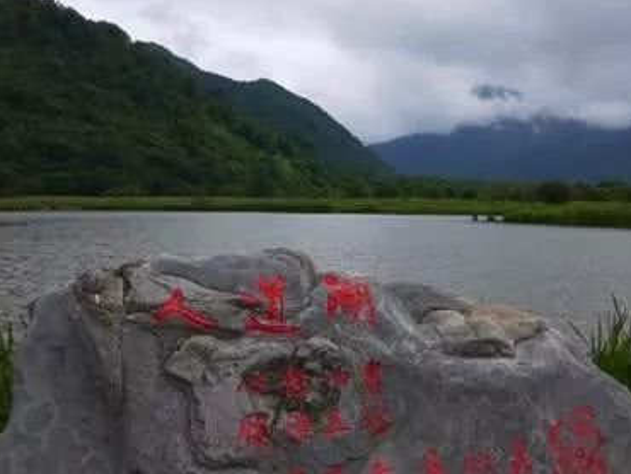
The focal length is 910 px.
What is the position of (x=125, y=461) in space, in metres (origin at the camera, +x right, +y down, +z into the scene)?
(-0.85, 1.00, 4.19)

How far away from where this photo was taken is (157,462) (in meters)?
4.05

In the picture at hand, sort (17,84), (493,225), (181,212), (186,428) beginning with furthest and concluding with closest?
(17,84), (181,212), (493,225), (186,428)

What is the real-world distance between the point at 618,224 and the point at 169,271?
42.8 m

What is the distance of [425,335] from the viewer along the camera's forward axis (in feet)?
14.8

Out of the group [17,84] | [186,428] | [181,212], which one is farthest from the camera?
[17,84]

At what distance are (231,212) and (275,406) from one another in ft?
180

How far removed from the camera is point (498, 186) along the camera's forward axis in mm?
78177

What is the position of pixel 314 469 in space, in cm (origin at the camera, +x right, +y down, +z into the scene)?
(0, 104, 417)

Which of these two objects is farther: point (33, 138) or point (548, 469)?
point (33, 138)

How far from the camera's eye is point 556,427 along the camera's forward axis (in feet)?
14.5

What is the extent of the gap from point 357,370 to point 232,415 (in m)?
0.60

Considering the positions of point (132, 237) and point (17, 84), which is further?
point (17, 84)

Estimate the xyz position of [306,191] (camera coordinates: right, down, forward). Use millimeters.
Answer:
(-776, -3817, 76000)

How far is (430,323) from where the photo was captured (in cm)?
462

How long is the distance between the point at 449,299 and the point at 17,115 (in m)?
69.4

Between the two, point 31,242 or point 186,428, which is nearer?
point 186,428

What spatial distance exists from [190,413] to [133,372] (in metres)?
0.32

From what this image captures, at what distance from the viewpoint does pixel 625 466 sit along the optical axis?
4.48 metres

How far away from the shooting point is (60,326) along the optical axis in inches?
174

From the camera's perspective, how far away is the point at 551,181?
61.5 m

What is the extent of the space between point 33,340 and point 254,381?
110cm

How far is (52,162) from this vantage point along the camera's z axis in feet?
213
